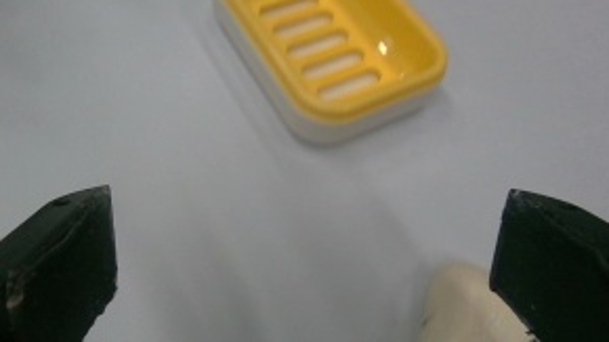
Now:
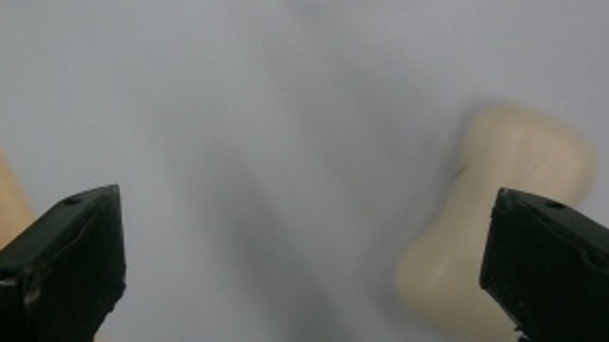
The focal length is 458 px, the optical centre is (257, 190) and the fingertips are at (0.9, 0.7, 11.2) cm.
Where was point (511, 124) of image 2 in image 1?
[470, 279]
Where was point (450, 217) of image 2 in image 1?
out of view
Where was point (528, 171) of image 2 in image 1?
[484, 324]
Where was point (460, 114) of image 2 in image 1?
[426, 270]
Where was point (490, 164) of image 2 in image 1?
[453, 315]
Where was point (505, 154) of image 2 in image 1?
[466, 305]
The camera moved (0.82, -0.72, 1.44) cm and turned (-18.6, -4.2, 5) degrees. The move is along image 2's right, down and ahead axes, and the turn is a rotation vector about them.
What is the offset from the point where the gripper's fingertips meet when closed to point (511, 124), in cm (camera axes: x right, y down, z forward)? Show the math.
Match in image 1: (470, 279)
Lens distortion: small, but the shift is too small to rely on once the turn is undone
Estimated depth: about 17.1 cm
Right of the camera = (x - centre x) * depth / focal length = (511 - 257) * 17.1 / 458 = 9.5 cm
Down from the camera = (y - centre y) * depth / focal length = (124 - 190) * 17.1 / 458 = -2.5 cm
From the fingertips = (right, down, depth) - fingertips = (9.5, -2.5, 17.1) - (0.9, 0.7, 11.2) = (8.6, -3.2, 5.9) cm
Would closing now pinch that exact spot? no
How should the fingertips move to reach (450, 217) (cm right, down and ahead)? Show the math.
Match in image 1: out of view, so can't triangulate
Estimated depth: about 17.1 cm
Right of the camera = (x - centre x) * depth / focal length = (450 - 257) * 17.1 / 458 = 7.2 cm
Down from the camera = (y - centre y) * depth / focal length = (217 - 190) * 17.1 / 458 = 1.0 cm
From the fingertips = (right, down, depth) - fingertips = (7.2, 1.0, 17.1) - (0.9, 0.7, 11.2) = (6.3, 0.3, 5.9) cm
Would closing now pinch that exact spot? no
